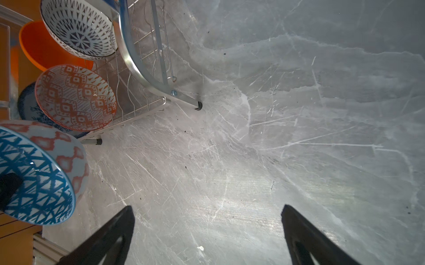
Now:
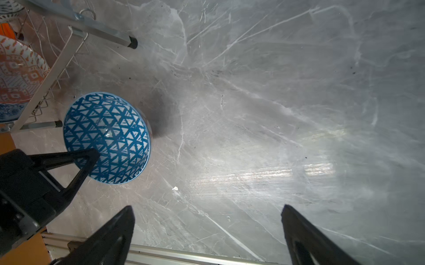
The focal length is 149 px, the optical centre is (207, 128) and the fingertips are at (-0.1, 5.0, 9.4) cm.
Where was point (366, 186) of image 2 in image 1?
out of view
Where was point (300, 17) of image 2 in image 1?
[363, 147]
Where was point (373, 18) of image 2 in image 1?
out of view
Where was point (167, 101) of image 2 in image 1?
[216, 165]
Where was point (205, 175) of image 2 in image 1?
[237, 248]
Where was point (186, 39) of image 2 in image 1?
[250, 122]
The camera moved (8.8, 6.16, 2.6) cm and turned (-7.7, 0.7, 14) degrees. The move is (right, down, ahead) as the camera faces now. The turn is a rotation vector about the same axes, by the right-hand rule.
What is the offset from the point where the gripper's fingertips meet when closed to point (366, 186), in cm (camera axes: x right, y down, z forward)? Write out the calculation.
In image 1: out of view, so can't triangulate
Depth ≈ 16.3 cm
Right of the camera ≈ 17.4 cm
Down from the camera ≈ 6.0 cm
Offset = (right, down, depth) − fingertips = (17.4, 6.0, 16.3) − (-0.1, 5.0, 9.4) = (17.5, 1.0, 6.9) cm
Between the fingers? no
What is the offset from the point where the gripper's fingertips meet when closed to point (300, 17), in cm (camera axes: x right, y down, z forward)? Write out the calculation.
In image 1: (363, 147)
Lens distortion: small, but non-square pixels can throw off triangulation
Depth ≈ 15.9 cm
Right of the camera ≈ 10.0 cm
Down from the camera ≈ -11.1 cm
Offset = (right, down, depth) − fingertips = (10.0, -11.1, 15.9) − (-0.1, 5.0, 9.4) = (10.1, -16.1, 6.5) cm
Between the fingers? no
